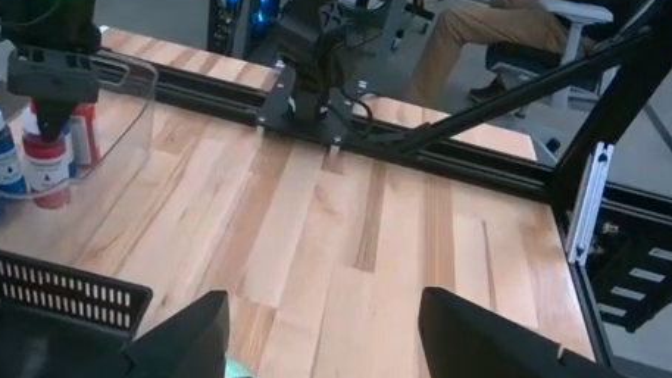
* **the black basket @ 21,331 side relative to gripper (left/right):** Left
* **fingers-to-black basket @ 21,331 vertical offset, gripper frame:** Down 17 cm
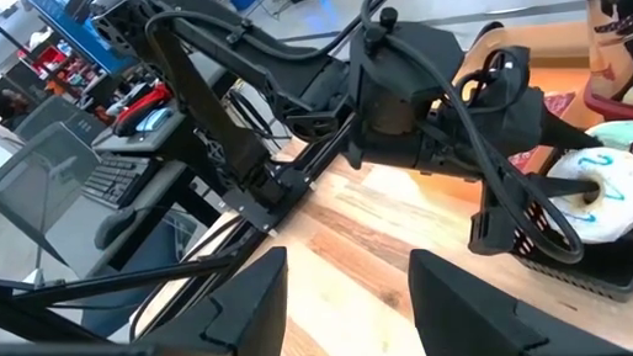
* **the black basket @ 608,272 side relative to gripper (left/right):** Right
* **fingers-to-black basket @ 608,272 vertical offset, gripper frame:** Down 12 cm
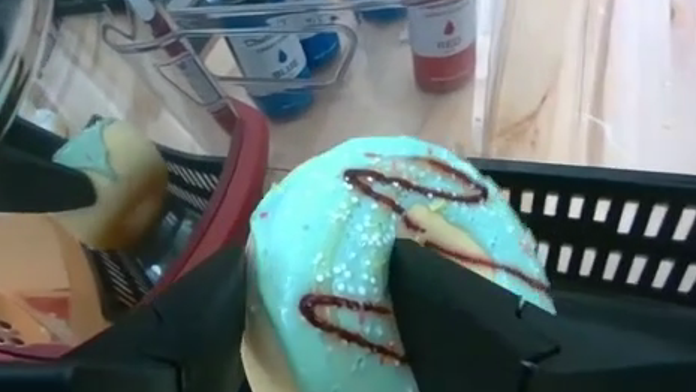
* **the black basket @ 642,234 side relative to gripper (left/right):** Right
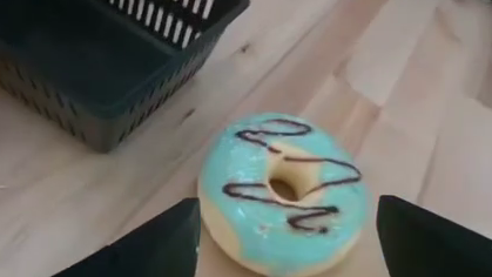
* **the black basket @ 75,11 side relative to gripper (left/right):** Left
